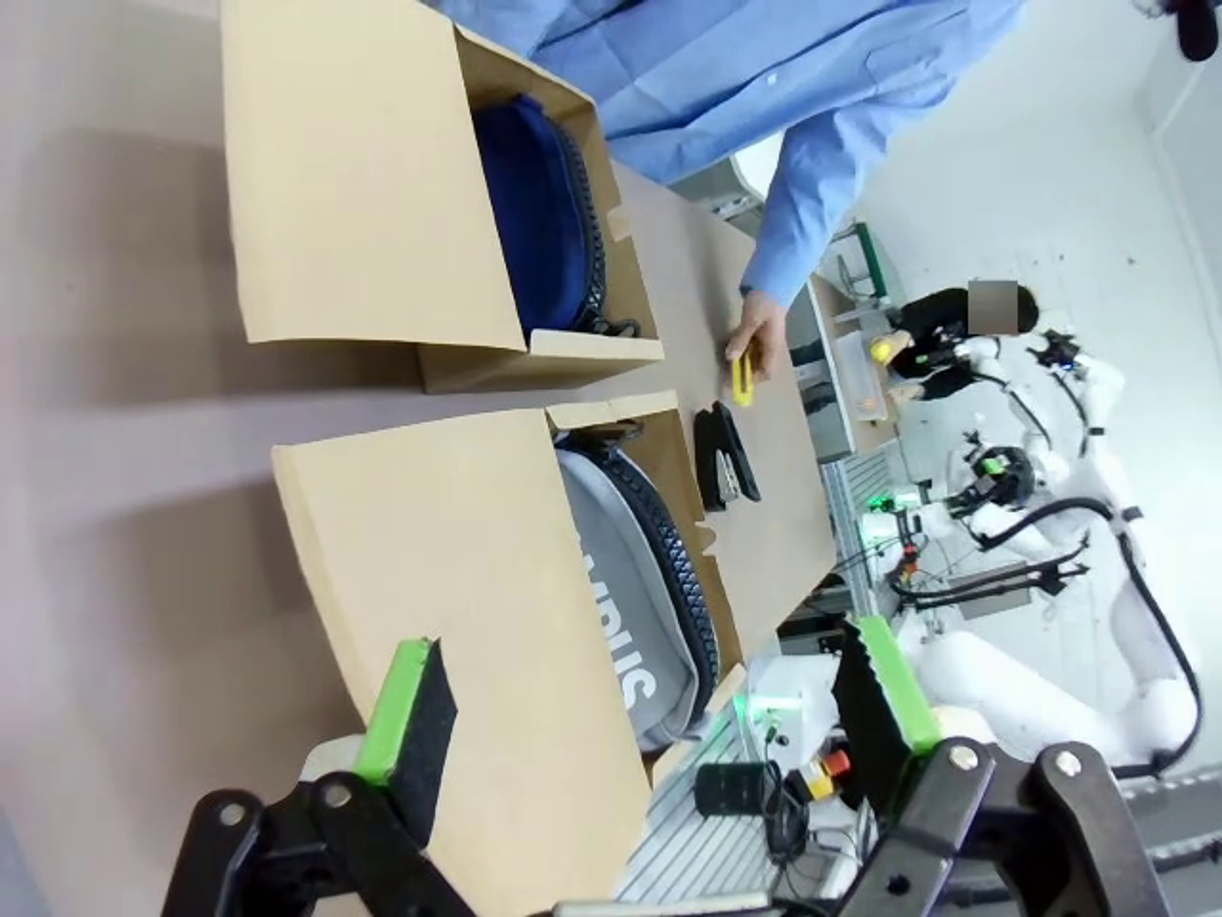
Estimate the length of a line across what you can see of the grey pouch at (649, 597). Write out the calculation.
Real size: about 19.4 cm
Endpoints: (604, 442), (688, 732)
Size in pixels = sqrt((688 - 604)^2 + (732 - 442)^2) = 302 px
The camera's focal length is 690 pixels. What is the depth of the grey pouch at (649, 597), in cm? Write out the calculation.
Distance = focal length * real size / size in pixels = 690 * 19.4 / 302 = 44.3 cm
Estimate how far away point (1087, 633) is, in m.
2.612
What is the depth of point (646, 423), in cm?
55.2
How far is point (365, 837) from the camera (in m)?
0.080
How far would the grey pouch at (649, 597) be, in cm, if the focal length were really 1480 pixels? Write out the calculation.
Distance = focal length * real size / size in pixels = 1480 * 19.4 / 302 = 95.1 cm
